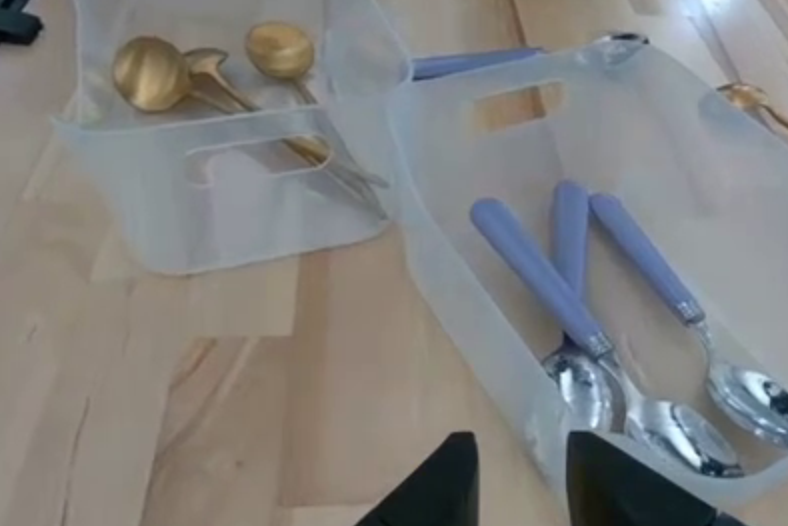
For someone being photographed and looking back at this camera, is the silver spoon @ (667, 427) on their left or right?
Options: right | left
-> left
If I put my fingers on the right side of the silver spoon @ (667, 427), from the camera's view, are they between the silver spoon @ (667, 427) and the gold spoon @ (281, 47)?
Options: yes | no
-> no
